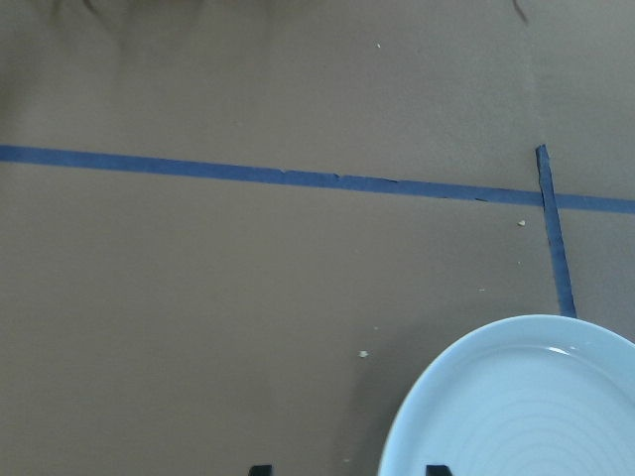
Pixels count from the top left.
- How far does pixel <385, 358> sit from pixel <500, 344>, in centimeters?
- 6.0 cm
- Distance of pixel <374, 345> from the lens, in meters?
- 0.239 m
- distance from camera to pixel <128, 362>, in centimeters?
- 21.8 cm
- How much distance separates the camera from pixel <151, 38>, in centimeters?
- 28.0 cm
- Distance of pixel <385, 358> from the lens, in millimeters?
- 238 mm
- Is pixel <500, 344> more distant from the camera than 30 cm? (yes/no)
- no
